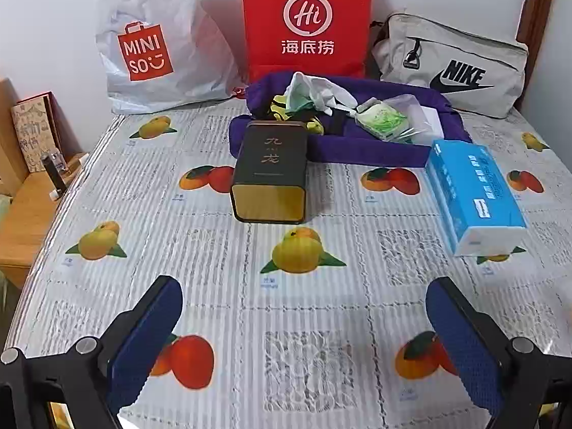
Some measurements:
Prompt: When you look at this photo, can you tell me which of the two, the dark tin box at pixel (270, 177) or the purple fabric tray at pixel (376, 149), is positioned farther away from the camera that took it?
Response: the purple fabric tray

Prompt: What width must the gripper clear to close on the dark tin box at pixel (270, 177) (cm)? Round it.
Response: around 8 cm

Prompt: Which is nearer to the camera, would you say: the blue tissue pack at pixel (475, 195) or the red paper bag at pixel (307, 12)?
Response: the blue tissue pack

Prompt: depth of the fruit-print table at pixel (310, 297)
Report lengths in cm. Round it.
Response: around 29 cm

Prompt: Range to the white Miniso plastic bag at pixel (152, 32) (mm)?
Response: around 397 mm

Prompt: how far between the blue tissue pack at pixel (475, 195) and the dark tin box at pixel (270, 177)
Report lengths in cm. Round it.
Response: around 23 cm

